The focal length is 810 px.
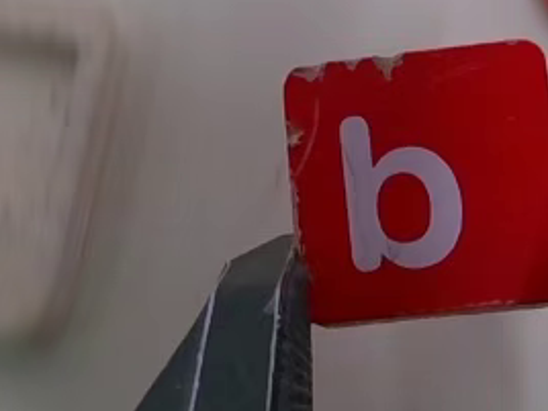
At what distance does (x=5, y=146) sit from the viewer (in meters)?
0.144

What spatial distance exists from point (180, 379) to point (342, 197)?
0.034 meters

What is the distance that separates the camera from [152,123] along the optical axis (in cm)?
14.5

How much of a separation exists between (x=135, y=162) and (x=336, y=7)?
1.84 inches

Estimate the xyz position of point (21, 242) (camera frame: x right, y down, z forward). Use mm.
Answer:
(-42, 6, 138)

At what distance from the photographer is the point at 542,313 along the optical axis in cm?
10.9

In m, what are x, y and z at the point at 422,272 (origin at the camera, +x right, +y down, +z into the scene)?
(0.017, 0.008, 0.091)

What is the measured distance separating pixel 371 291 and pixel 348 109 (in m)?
0.022

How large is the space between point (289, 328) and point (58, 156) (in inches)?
3.02

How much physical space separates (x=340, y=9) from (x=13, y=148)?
64mm

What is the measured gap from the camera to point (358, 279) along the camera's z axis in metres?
0.092

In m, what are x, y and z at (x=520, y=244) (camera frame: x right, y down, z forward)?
(0.028, 0.004, 0.090)

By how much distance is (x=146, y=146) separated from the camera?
5.64 inches

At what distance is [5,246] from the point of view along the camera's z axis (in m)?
0.138

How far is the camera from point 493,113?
94 mm

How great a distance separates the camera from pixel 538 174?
0.300ft

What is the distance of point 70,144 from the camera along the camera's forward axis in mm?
143
